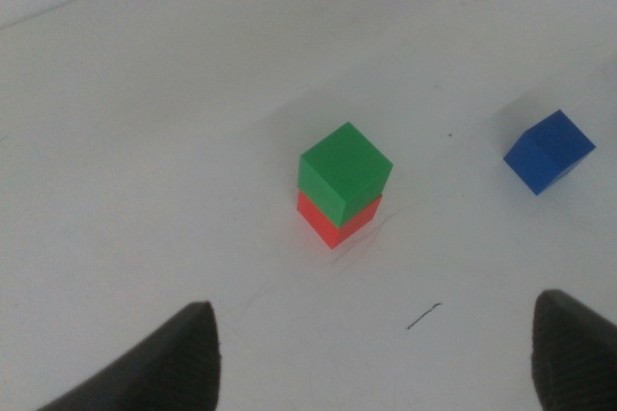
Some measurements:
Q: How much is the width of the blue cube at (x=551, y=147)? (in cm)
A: 7.0 centimeters.
